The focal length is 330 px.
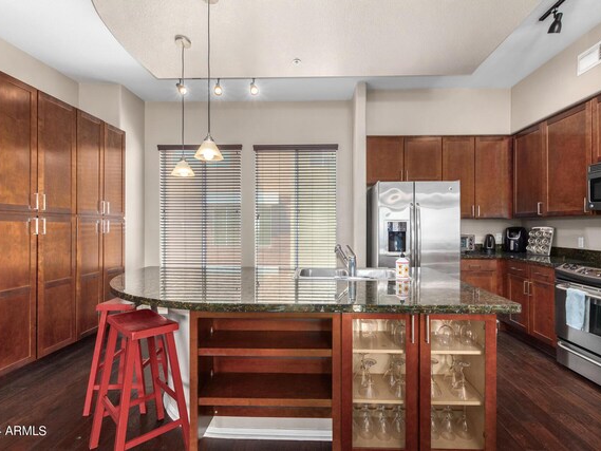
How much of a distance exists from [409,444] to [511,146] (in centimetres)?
395

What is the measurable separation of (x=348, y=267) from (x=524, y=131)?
3157 millimetres

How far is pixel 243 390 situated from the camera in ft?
5.93

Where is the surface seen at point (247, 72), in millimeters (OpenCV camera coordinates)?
(-477, -1399, 3030)

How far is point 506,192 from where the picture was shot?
415cm

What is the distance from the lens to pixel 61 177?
318 cm

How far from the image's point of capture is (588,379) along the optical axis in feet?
8.69

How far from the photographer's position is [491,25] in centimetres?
221

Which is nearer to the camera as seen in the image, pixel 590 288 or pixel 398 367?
pixel 398 367

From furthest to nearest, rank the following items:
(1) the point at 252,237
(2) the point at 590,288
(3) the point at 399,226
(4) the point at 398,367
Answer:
(1) the point at 252,237 > (3) the point at 399,226 > (2) the point at 590,288 > (4) the point at 398,367

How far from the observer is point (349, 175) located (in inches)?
177

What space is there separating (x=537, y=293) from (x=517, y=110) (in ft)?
7.56

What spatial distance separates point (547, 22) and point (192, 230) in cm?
454

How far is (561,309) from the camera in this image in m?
2.90

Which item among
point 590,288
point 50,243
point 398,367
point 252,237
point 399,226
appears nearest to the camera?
point 398,367

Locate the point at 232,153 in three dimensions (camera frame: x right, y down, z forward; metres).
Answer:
(-0.93, -1.00, 4.61)

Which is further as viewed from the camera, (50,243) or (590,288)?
(50,243)

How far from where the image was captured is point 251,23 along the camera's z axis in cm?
227

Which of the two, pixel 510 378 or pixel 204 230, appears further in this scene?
pixel 204 230

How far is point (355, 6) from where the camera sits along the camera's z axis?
2.07 meters

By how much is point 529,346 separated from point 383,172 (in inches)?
99.4

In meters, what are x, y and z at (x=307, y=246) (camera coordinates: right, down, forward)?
(0.11, 0.29, 4.54)

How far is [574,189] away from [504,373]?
193 centimetres
